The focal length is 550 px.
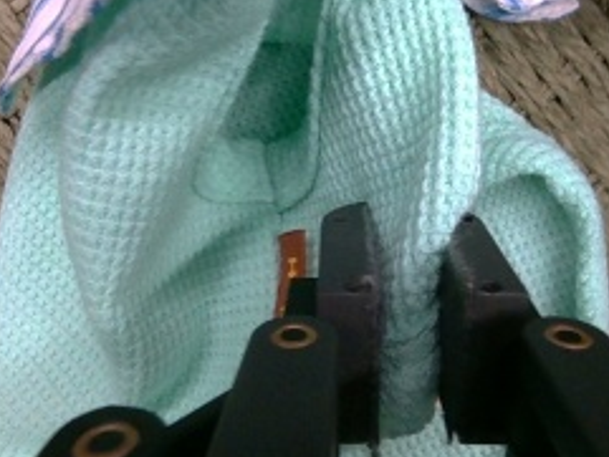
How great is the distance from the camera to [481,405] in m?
0.076

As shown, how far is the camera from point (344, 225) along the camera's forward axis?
3.64 inches

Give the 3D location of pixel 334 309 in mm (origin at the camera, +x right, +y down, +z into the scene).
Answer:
(4, 11, 76)

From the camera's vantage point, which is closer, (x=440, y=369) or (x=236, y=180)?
(x=440, y=369)

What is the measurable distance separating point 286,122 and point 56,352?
6.2 cm

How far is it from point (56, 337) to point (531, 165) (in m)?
0.099

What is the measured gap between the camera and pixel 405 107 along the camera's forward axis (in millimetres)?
88

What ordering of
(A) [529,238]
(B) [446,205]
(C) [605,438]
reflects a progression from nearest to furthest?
1. (C) [605,438]
2. (B) [446,205]
3. (A) [529,238]

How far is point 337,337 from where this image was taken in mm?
70

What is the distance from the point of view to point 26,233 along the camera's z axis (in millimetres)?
119

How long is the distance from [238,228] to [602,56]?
0.102 metres

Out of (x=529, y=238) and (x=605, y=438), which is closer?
(x=605, y=438)

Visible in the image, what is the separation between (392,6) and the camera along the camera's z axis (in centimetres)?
8.8

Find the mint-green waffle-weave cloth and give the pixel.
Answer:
(357,140)

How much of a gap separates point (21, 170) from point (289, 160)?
5.5 cm

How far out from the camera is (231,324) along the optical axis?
0.389 feet

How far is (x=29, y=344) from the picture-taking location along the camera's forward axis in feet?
0.340

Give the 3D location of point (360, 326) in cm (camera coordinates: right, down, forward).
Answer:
(0.8, 1.4, 7.6)
